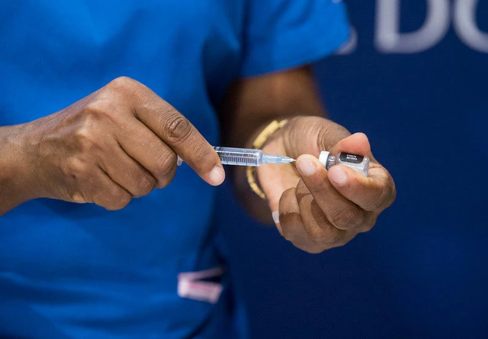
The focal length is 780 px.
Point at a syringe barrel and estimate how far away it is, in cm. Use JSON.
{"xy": [239, 156], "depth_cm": 58.0}
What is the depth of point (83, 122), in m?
0.509
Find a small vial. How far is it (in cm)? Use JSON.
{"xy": [345, 161], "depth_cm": 53.9}
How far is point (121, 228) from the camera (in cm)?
64.7
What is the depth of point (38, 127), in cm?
52.6
